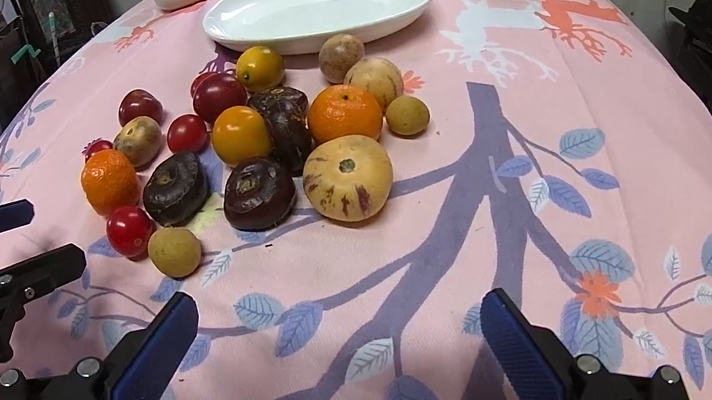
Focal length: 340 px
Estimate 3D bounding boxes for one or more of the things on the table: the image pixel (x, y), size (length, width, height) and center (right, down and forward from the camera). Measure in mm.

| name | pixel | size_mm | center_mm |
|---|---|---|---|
| small yellow-green fruit | [176, 252] | [27, 22, 21] | [-93, 29, 160] |
| dark purple round fruit | [259, 194] | [38, 37, 19] | [-52, 0, 180] |

